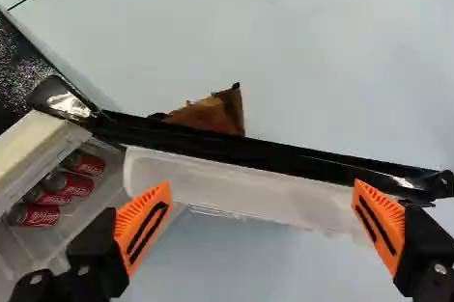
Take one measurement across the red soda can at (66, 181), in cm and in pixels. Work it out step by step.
Physical span: about 6.1 cm
Endpoints: (65, 195), (68, 171)
Apparent span = sqrt((68 - 65)^2 + (195 - 171)^2) = 24 px
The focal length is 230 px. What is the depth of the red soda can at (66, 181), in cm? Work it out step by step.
Depth = focal length * physical span / apparent span = 230 * 6.1 / 24 = 58.5 cm
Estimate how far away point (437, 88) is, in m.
1.288
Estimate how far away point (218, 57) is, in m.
1.332
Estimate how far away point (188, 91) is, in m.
1.253
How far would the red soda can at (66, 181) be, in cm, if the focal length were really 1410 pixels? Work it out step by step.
Depth = focal length * physical span / apparent span = 1410 * 6.1 / 24 = 358.4 cm
